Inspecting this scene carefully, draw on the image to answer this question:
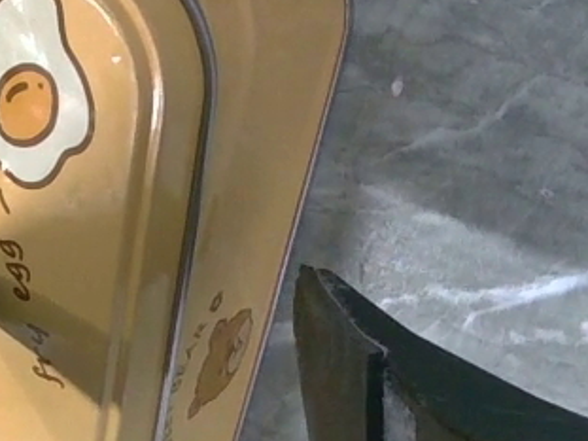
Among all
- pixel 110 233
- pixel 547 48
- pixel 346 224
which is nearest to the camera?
pixel 110 233

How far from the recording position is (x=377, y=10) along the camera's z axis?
0.543 ft

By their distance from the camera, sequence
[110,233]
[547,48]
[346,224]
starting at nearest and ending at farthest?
[110,233] < [547,48] < [346,224]

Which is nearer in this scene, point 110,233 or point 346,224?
point 110,233

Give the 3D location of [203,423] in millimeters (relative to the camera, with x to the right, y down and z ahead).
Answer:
(-20, 42, 174)

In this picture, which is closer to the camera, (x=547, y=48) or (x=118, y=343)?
(x=118, y=343)

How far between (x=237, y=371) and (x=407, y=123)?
0.213 feet

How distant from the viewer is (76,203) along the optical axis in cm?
12.3

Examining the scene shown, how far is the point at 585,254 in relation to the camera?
0.541 feet

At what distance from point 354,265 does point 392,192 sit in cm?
2.0

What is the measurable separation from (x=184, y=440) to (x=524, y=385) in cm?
7.1

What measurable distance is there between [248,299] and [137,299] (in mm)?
46

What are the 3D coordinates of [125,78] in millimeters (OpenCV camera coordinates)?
(-23, -19, 110)

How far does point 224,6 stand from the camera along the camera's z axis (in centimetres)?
12.2

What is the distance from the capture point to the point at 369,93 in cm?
17.1

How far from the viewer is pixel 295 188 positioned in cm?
17.2

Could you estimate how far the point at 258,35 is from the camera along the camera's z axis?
13.2 centimetres

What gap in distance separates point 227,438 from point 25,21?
117 millimetres

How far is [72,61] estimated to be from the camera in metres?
0.11

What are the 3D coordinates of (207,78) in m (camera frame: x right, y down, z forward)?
(-0.013, -0.021, 0.120)

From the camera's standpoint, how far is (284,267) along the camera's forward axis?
187 mm

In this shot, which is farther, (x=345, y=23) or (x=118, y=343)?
(x=345, y=23)

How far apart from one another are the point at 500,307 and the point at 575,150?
36 millimetres
